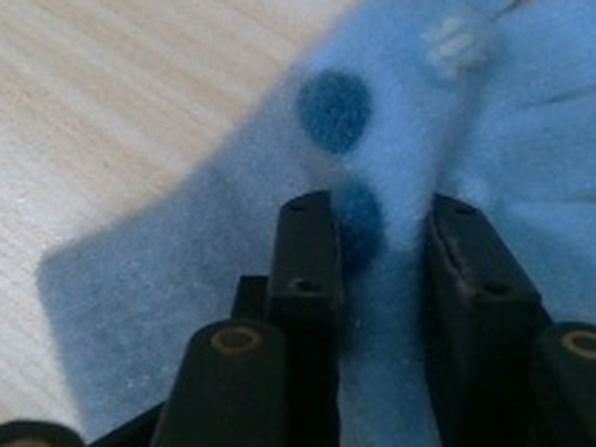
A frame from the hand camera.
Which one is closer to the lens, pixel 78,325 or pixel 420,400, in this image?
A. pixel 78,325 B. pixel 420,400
B
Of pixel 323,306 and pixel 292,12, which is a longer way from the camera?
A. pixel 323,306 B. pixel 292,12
B
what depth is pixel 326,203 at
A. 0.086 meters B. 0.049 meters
A
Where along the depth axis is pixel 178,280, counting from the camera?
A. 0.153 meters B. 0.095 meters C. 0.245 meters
B
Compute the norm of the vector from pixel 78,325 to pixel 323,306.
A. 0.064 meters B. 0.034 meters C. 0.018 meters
A
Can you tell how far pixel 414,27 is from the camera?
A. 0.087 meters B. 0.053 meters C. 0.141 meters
A
